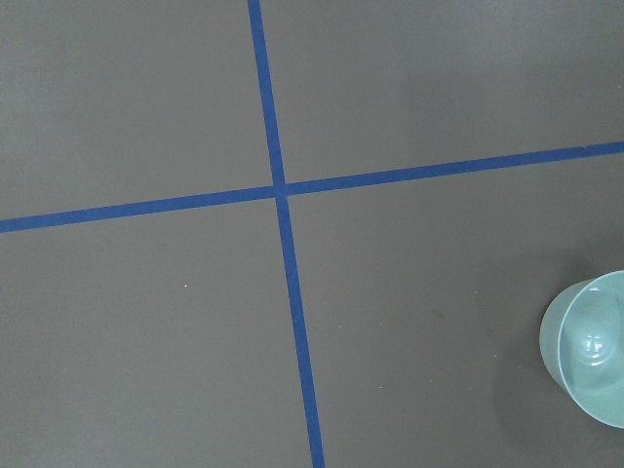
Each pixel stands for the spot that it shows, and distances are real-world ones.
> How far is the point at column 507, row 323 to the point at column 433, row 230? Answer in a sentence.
It's about 0.102 m.
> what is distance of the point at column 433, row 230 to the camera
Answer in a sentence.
It's about 0.386 m away.
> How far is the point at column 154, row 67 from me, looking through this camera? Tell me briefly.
Maybe 0.375 m.
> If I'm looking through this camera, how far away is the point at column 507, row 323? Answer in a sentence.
The depth is 0.388 m.
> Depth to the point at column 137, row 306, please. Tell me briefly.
0.368 m or so.
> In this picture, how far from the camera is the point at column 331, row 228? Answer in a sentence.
I'd say 0.380 m.
